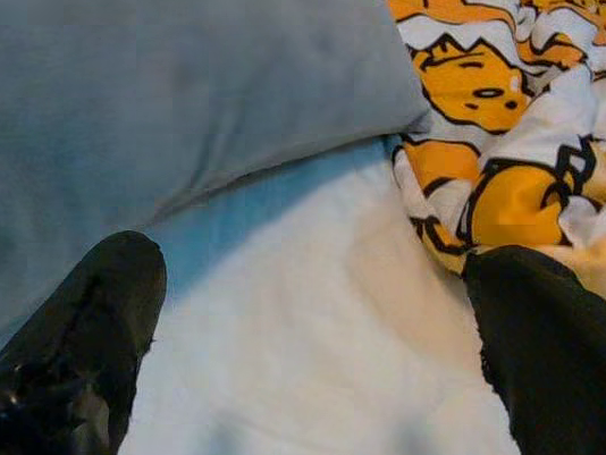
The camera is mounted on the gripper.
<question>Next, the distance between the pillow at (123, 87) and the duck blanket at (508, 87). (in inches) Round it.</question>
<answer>Around 13 in.</answer>
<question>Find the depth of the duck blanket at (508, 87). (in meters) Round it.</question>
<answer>Looks like 0.40 m.</answer>
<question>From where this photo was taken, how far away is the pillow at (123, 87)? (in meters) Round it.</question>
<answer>Close to 0.18 m.</answer>
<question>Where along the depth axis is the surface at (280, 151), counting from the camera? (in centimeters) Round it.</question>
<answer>It's about 29 cm away.</answer>
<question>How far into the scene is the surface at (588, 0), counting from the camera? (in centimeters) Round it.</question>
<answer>It's roughly 55 cm from the lens.</answer>
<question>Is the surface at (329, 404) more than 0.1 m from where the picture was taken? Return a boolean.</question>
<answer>true</answer>
